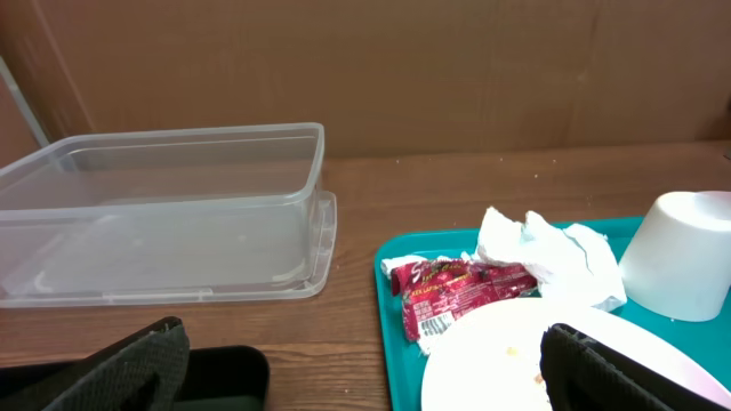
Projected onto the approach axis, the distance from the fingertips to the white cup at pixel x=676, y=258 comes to 16.5 cm.
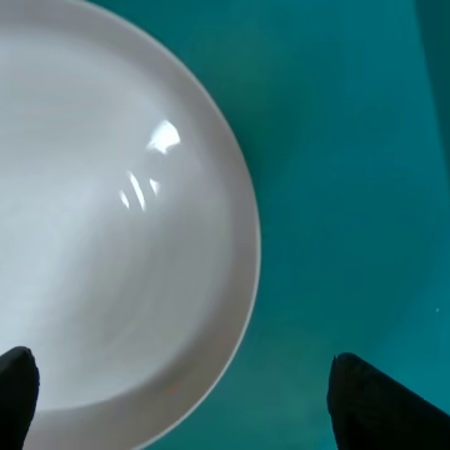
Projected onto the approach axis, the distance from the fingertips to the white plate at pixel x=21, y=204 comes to 8.3 cm.
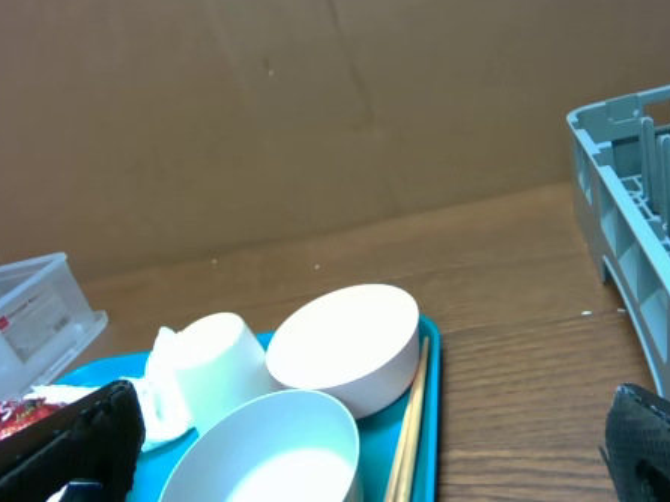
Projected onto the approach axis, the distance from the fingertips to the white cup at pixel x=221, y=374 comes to 18.6 cm.
